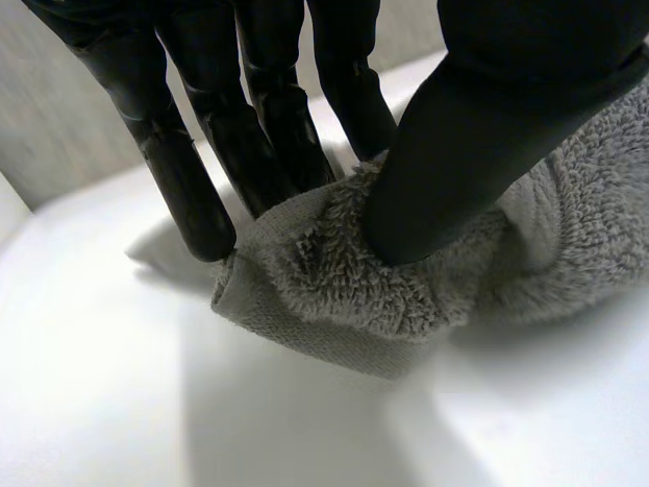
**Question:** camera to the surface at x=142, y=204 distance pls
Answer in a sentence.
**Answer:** The distance from the camera to the surface at x=142, y=204 comes out to 18.6 in.

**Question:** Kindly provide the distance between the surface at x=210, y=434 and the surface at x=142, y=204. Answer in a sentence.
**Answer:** distance from the surface at x=210, y=434 to the surface at x=142, y=204 is roughly 14.1 in

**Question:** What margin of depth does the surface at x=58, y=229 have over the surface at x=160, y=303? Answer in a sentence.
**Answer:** With the surface at x=160, y=303 set to zero depth, the surface at x=58, y=229 sits at 8.7 in.

